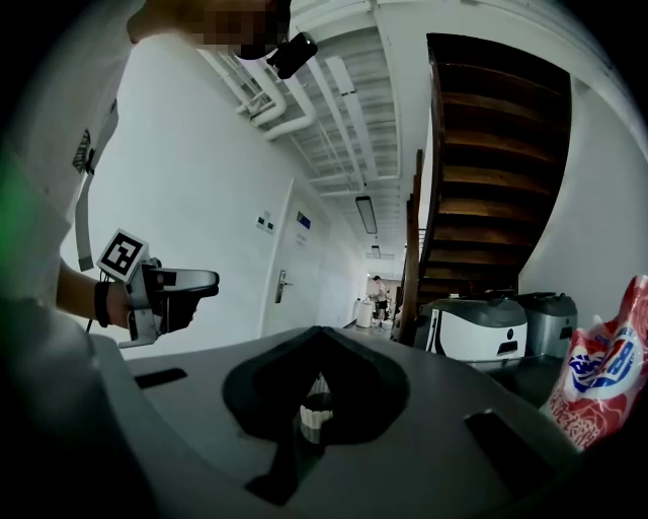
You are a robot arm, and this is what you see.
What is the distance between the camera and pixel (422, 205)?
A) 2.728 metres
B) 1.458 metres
B
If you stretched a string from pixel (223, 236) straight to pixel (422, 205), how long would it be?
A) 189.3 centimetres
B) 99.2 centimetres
A
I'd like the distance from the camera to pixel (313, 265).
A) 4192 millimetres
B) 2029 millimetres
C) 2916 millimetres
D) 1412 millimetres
B
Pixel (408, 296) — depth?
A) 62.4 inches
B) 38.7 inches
A
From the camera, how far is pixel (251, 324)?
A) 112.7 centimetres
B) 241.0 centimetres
A
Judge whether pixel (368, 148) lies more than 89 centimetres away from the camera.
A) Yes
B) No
A
